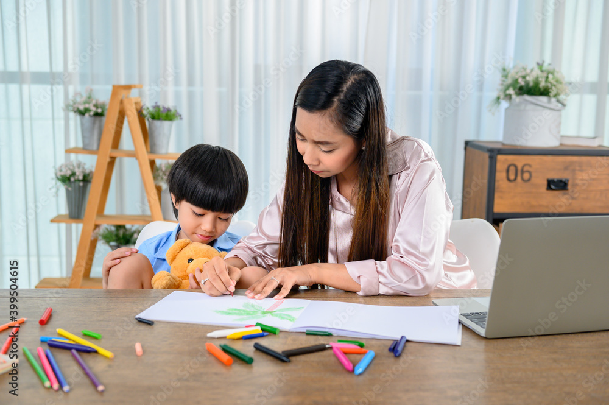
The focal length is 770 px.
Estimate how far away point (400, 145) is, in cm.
187.6
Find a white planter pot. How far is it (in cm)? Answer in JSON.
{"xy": [533, 122], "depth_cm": 309.2}
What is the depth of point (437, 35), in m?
3.425
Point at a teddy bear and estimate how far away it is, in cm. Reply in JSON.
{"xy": [184, 263], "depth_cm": 193.9}
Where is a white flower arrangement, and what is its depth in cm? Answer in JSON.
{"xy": [530, 84], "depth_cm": 308.8}
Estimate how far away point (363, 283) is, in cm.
164.1
